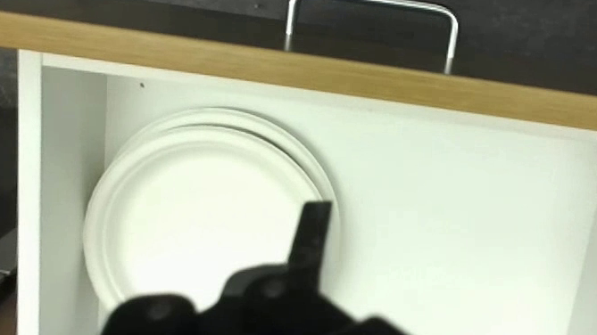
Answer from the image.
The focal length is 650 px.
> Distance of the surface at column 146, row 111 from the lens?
48 centimetres
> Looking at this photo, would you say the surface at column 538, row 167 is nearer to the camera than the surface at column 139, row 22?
no
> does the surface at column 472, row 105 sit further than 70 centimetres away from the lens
no
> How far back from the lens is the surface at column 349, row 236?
49 centimetres
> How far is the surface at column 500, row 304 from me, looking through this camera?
49 centimetres
